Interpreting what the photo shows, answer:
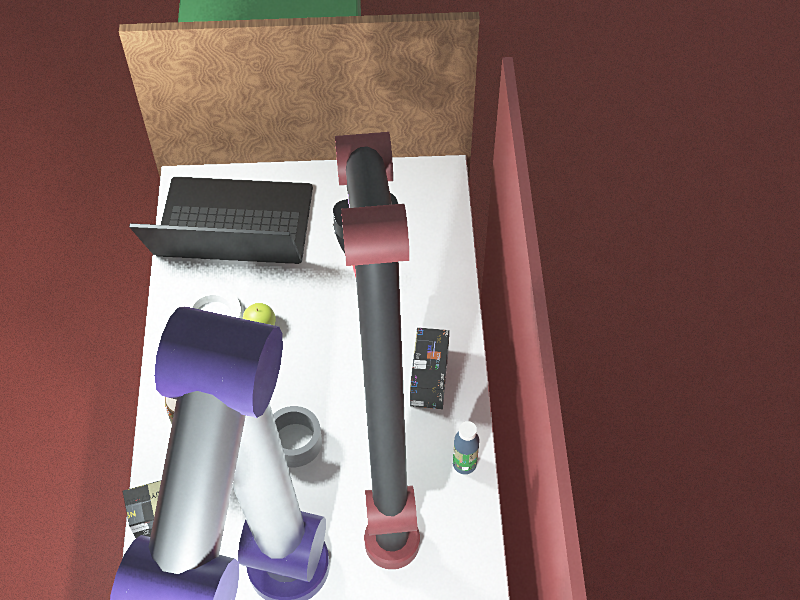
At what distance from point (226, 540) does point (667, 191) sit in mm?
1861

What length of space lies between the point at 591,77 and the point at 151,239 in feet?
6.017

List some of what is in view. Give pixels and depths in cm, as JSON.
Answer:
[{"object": "laptop", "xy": [231, 212], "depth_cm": 234.9}, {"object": "box", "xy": [429, 368], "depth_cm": 206.5}]

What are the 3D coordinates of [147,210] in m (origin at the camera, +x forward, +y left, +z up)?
(3.271, 0.727, 0.258)

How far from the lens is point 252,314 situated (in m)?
2.155

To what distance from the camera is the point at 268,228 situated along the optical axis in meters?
2.325

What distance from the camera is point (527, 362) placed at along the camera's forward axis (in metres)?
2.037

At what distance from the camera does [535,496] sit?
199.9 centimetres

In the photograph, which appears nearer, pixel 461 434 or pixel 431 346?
pixel 461 434

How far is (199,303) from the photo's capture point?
2225 millimetres

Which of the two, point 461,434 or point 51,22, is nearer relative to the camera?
point 461,434

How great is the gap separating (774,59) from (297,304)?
82.08 inches

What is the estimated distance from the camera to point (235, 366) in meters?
1.242

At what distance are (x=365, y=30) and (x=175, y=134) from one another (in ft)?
1.586

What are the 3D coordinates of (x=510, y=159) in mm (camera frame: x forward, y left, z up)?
(2175, -211, 269)

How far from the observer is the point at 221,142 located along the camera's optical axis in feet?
7.820

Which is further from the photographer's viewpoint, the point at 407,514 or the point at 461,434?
the point at 461,434

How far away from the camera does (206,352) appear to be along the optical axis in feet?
4.095
